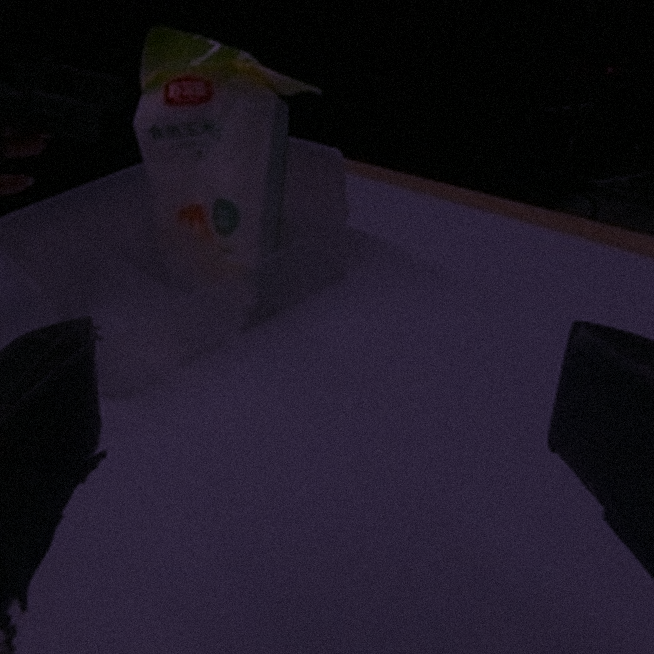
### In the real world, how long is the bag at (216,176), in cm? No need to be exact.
roughly 17 centimetres

